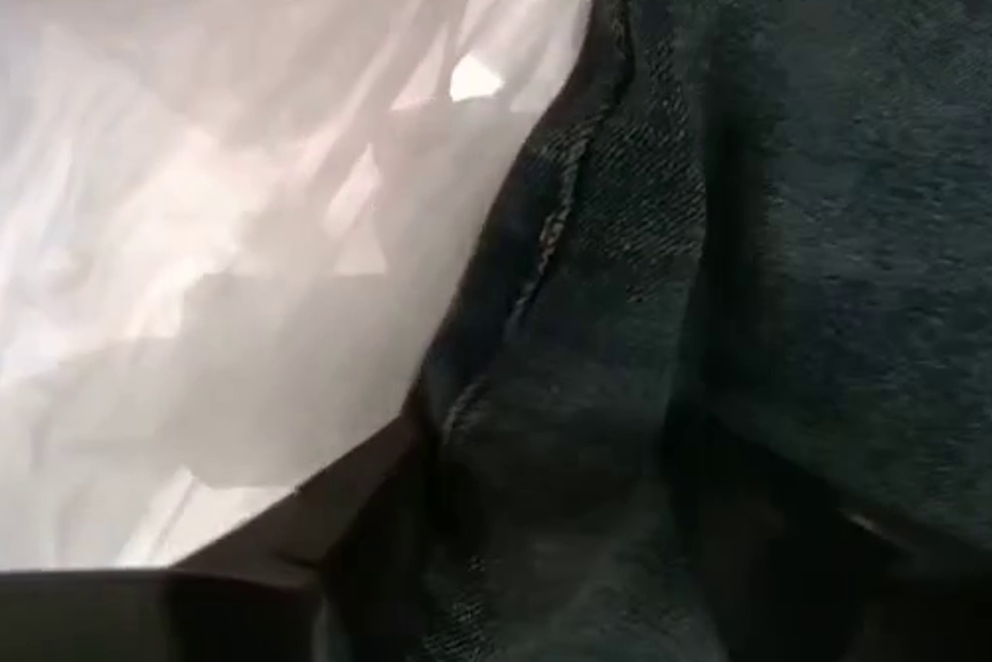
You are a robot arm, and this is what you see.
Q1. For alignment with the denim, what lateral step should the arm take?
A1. I'd say 31 mm right.

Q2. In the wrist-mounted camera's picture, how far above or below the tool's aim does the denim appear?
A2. Offset is 35 mm up.

